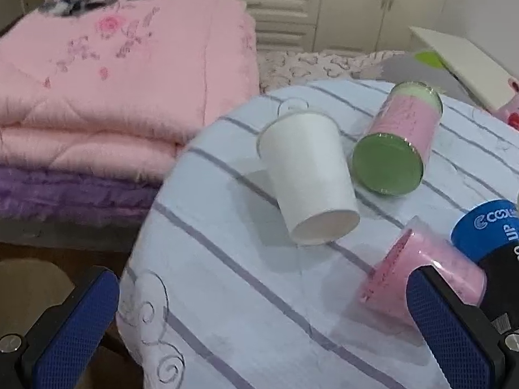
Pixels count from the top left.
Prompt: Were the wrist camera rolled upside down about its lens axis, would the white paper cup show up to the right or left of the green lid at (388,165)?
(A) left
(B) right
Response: B

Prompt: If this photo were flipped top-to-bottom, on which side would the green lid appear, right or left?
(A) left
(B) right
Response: B

